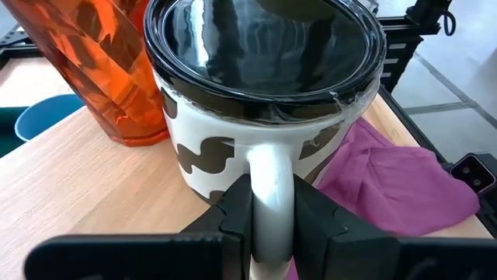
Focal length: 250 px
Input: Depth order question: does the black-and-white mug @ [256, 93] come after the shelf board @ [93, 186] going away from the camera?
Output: no
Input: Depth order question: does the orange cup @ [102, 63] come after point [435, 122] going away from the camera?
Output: no
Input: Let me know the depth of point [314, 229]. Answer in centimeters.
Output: 6.7 centimeters
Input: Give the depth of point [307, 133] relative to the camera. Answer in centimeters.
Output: 9.3 centimeters
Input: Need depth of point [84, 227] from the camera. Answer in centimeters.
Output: 14.7 centimeters
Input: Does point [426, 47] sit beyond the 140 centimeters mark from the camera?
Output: yes
